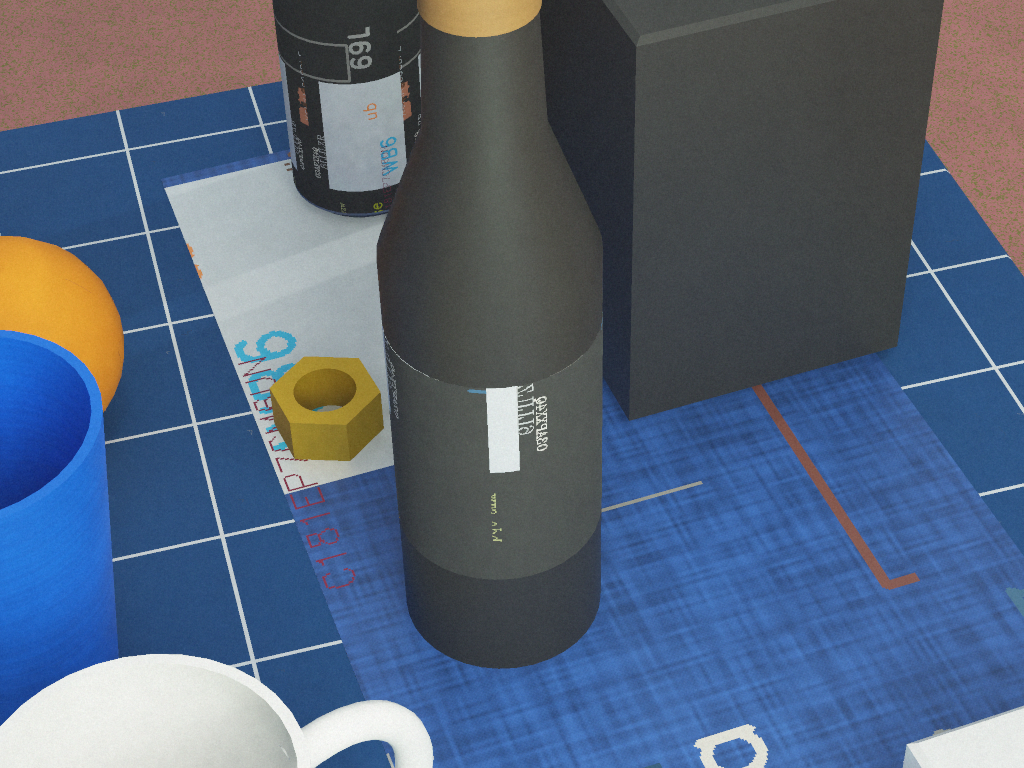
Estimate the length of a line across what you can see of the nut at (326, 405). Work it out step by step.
Real size ≈ 3.6 cm
Endpoints: (326, 357), (326, 459)
Apparent size = 459 - 357 = 102 px
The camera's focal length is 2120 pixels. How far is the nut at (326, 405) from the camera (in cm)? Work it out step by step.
Depth = focal length · real size / apparent size = 2120 · 3.6 / 102 = 74.8 cm
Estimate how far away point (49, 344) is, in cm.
58.3
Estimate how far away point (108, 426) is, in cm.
71.2
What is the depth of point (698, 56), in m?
0.61
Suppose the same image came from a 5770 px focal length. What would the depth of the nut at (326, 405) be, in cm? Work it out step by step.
Depth = focal length · real size / apparent size = 5770 · 3.6 / 102 = 203.6 cm
